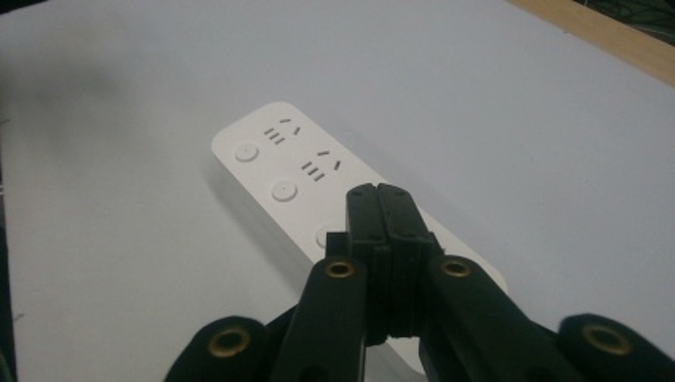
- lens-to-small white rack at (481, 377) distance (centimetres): Not in the image
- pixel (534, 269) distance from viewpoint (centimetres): 21.0
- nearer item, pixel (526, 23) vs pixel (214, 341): pixel (214, 341)
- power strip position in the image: (319, 191)
